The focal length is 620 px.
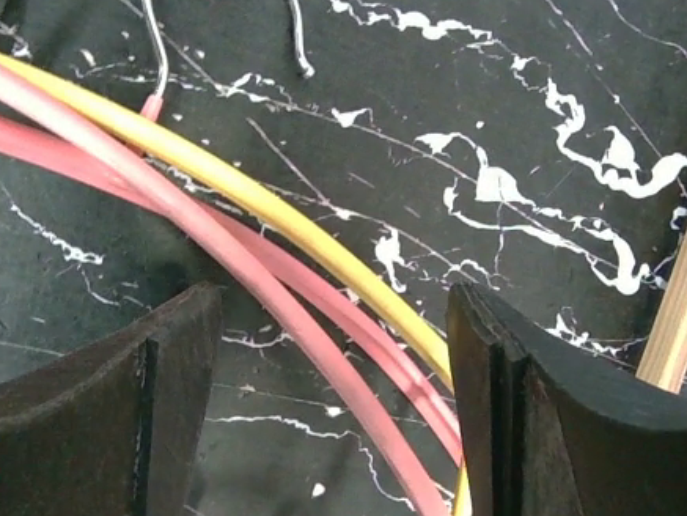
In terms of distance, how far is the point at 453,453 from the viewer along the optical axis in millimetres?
225

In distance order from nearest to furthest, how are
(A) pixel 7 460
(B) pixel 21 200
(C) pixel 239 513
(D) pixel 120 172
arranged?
1. (A) pixel 7 460
2. (D) pixel 120 172
3. (B) pixel 21 200
4. (C) pixel 239 513

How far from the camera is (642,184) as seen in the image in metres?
0.25

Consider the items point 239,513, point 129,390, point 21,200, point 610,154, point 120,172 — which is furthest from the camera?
point 610,154

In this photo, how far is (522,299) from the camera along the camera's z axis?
233 millimetres

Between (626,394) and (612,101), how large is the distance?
19.3 centimetres

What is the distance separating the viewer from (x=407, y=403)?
22.0 cm

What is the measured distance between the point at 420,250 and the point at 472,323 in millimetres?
98

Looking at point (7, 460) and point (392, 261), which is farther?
point (392, 261)

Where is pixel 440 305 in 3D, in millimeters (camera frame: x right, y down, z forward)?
(35, 17, 219)

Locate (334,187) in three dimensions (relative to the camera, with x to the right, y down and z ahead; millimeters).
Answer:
(-3, -23, 199)

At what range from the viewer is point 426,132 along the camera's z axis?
209mm

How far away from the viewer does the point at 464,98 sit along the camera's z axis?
21.3 cm

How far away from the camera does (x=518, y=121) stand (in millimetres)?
222

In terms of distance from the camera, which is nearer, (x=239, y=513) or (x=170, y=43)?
(x=170, y=43)

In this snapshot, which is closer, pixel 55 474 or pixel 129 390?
pixel 55 474

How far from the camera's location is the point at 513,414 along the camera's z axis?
9.0 cm

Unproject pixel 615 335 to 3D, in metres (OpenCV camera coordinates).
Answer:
(0.112, 0.032, 0.253)

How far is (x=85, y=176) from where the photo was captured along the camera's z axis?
0.16 metres

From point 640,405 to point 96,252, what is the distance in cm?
14.8

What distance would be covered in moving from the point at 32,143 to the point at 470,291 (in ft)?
0.37

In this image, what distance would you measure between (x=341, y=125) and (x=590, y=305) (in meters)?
0.13

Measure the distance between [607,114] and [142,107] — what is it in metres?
0.17
